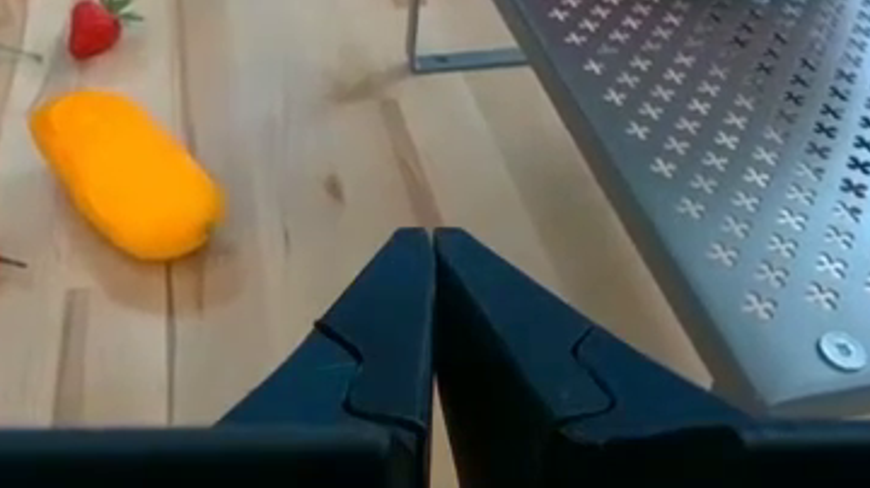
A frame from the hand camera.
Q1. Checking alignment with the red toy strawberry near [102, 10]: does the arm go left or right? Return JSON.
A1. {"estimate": "left"}

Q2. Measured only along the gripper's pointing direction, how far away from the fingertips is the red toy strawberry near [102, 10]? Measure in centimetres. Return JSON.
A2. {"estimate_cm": 37.6}

